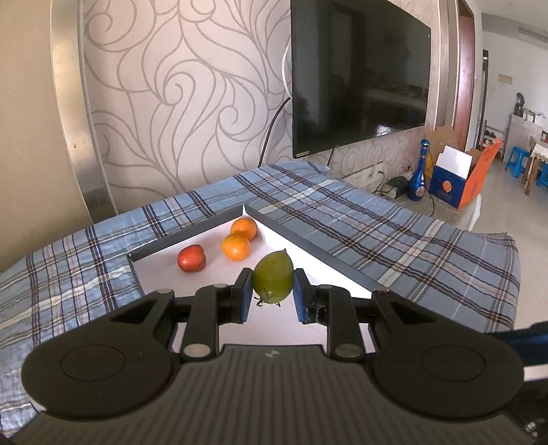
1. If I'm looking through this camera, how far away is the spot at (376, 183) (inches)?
I'd estimate 44.9 in.
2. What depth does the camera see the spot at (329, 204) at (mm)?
It's roughly 422 mm from the lens.
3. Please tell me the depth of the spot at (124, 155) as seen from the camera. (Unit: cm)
Around 46.7 cm.
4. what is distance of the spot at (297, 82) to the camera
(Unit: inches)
21.6 in, roughly.
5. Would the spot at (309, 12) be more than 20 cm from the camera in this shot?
Yes.
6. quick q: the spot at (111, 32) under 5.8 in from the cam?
No.
